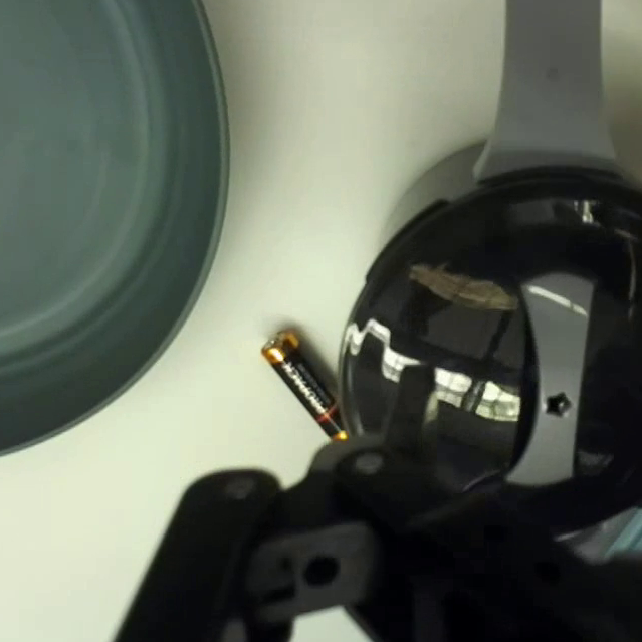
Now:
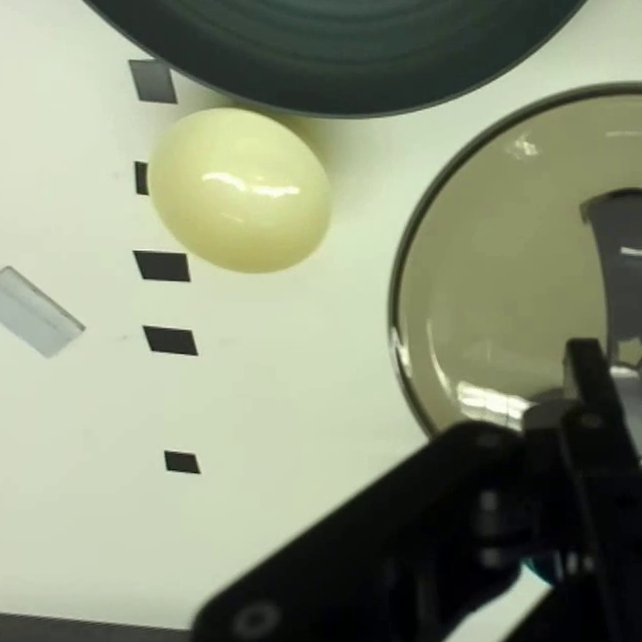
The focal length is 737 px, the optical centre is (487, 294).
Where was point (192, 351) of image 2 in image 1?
out of view
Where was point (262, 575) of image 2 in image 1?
on the gripper
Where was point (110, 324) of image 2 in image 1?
out of view
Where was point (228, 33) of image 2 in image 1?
out of view
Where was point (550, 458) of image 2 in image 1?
on the gripper
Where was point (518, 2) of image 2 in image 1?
[33, 379]
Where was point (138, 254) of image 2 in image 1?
out of view
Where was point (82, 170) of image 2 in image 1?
out of view
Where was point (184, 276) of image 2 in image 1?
out of view
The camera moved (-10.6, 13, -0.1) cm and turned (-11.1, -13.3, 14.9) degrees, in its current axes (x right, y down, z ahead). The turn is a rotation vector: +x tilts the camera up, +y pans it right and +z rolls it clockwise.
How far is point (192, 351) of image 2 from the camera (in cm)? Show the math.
Same point in image 1: out of view, so can't triangulate
Depth by eye: about 42.2 cm
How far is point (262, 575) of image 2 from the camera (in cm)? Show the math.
Same point in image 1: it moves with the camera, so can't triangulate
Depth by eye: about 9.1 cm
